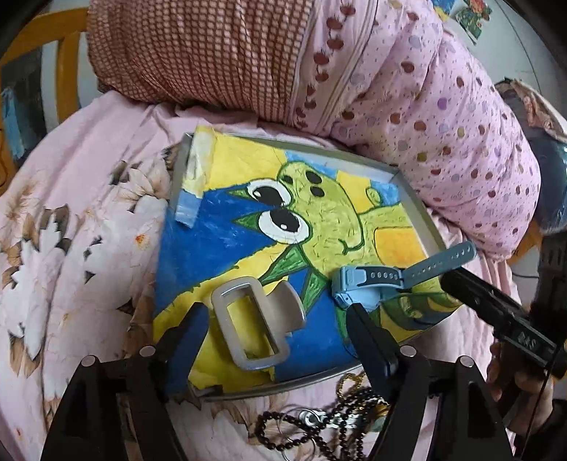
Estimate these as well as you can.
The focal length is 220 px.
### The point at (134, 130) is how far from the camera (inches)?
From the lens, the point at (134, 130) is about 9.1 inches away.

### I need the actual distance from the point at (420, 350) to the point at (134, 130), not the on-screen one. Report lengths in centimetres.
A string stretched from the point at (420, 350) to the point at (134, 130) would measure 44.9 centimetres.

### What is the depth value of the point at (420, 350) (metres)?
The estimated depth of the point at (420, 350) from the camera is 0.192 metres.

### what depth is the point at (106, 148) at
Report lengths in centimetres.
Along the camera's viewing axis, the point at (106, 148) is 19.4 centimetres out.

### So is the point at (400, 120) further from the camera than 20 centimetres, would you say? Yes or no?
yes

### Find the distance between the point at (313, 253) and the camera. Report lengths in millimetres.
In this image, the depth of the point at (313, 253) is roughly 218 millimetres.

